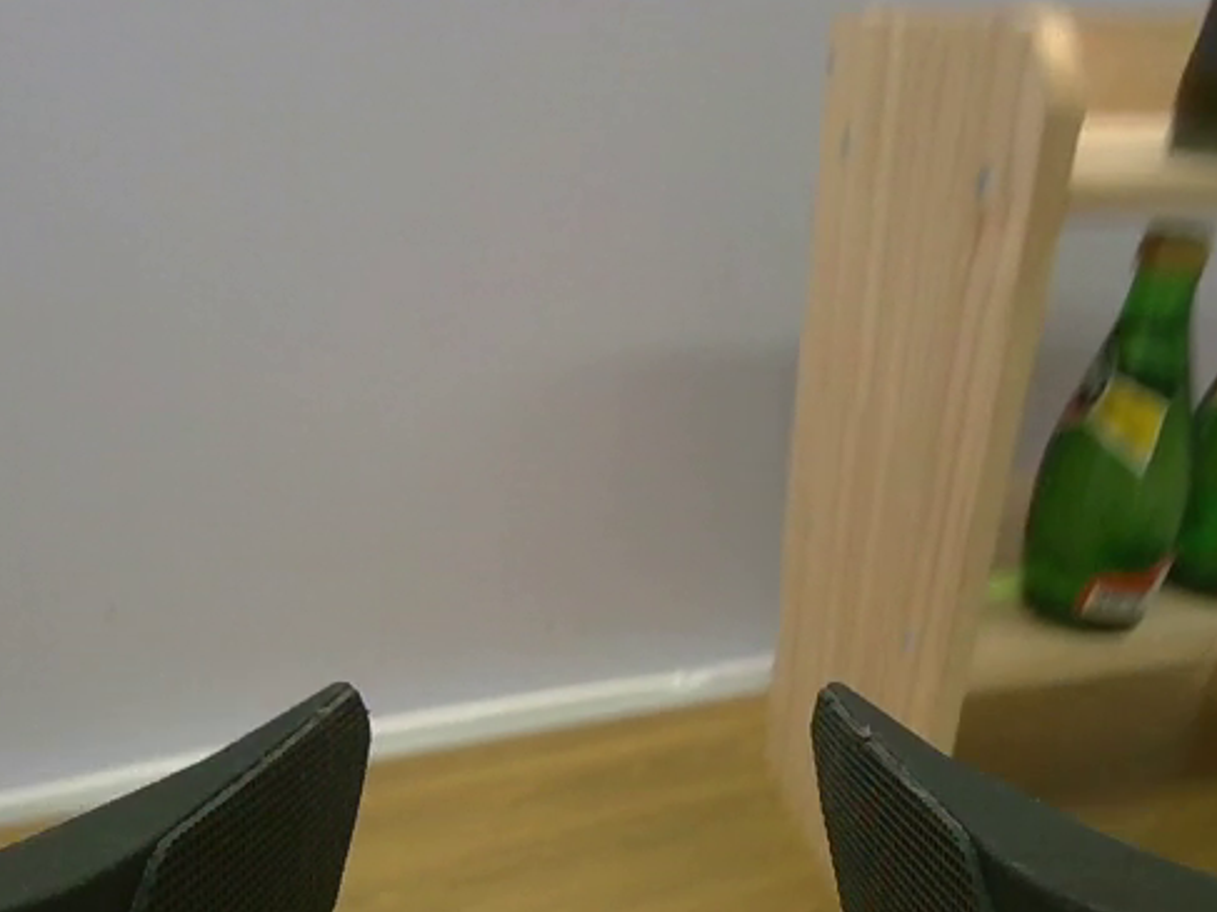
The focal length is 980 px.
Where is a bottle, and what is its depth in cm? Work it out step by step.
Pixel: (1115, 460)
Endpoints: (1064, 408), (1191, 439)
Apparent span = √((1191 − 1064)² + (439 − 408)²) = 131 px
Actual span ≈ 5.5 cm
Distance = focal length × actual span ÷ apparent span = 980 × 5.5 ÷ 131 = 41.1 cm
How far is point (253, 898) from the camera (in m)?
0.11
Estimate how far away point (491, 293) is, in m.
0.64
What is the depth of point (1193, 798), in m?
0.69
